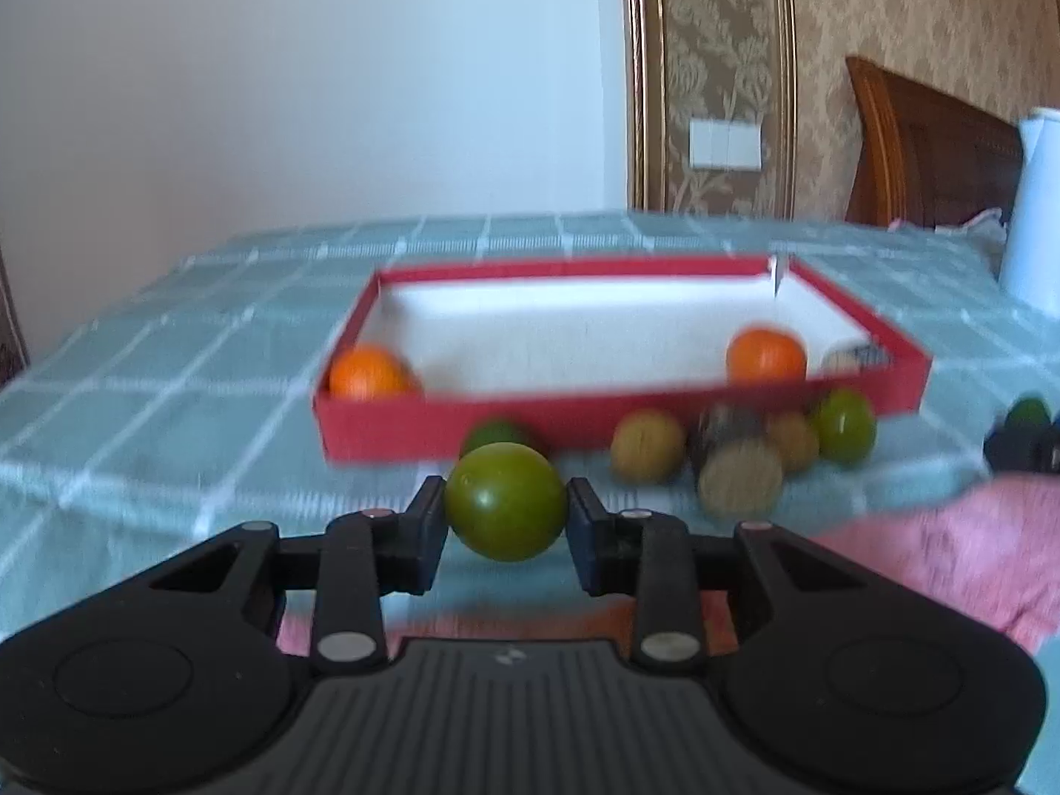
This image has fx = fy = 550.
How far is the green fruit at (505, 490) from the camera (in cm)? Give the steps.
True size ≈ 3.0 cm
Edge pixels: (505, 443), (505, 561)
Size in the image = 561 - 443 = 118 px
Depth = focal length · true size / size in the image = 550 · 3.0 / 118 = 14.0 cm
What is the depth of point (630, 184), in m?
0.915
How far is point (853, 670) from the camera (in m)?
0.048
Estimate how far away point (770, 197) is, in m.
1.004
